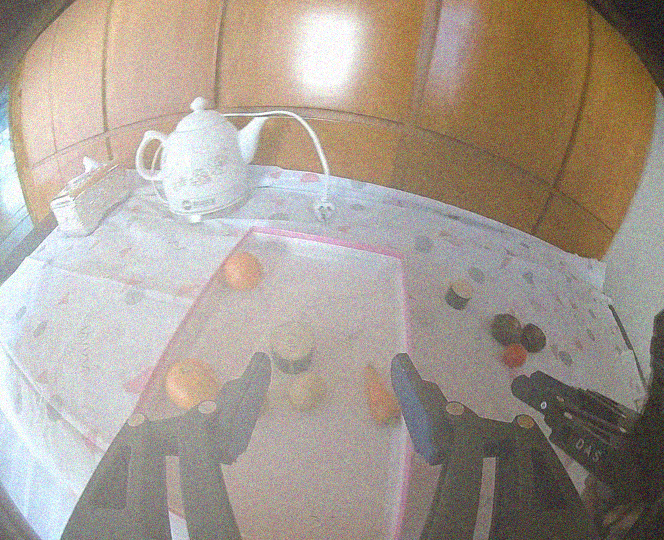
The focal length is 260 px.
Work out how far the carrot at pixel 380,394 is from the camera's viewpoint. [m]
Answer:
Somewhere near 0.177 m.
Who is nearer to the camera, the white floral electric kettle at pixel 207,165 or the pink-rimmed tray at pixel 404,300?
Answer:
I'd say the pink-rimmed tray.
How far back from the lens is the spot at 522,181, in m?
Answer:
Roughly 0.405 m.
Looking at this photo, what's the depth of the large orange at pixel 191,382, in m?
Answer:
Its depth is about 0.147 m.
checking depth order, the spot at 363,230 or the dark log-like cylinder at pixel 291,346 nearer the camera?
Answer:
The nearer one is the dark log-like cylinder at pixel 291,346.
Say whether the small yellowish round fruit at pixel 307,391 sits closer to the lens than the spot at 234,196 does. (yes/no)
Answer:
Yes
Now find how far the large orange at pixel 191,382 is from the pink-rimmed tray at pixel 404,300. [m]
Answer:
Estimated: 0.196 m.
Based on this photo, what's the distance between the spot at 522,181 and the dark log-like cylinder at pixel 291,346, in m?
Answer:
That's roughly 0.571 m.
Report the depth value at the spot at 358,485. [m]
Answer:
0.137 m.
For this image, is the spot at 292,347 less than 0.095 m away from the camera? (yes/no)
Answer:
No
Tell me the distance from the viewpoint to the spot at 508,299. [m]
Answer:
0.323 m, roughly.
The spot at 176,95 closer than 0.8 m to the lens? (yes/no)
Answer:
Yes
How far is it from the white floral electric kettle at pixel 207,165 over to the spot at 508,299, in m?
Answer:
Looks like 0.492 m.
